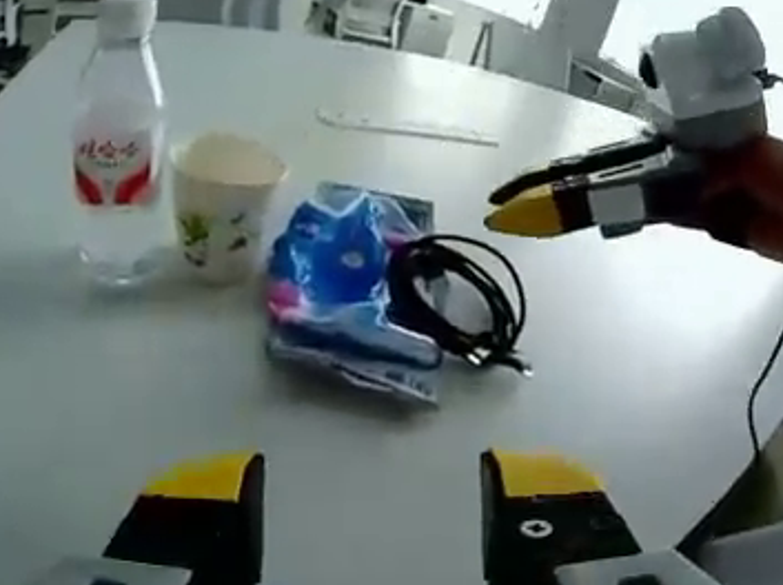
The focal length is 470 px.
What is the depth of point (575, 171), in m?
0.267
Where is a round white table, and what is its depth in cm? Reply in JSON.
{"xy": [49, 430], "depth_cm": 17.6}
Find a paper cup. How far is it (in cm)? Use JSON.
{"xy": [222, 200], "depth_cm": 25.3}
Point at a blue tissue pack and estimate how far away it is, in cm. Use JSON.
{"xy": [331, 282], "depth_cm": 30.1}
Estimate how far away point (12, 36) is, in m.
1.721
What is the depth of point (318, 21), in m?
3.436
